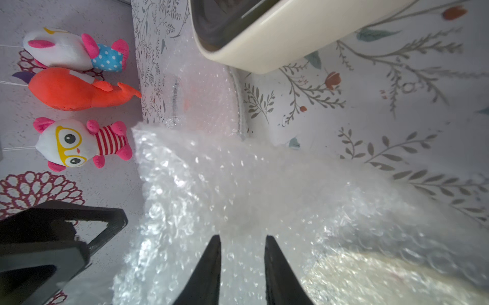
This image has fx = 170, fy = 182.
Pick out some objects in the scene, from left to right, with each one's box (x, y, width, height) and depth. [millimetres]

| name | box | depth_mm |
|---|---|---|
| orange whale plush toy | [13, 67, 128, 44] | 413 |
| white pink plush toy | [23, 27, 106, 45] | 388 |
| white pink plush toy | [33, 117, 100, 55] | 429 |
| white plastic container | [194, 0, 219, 74] | 103 |

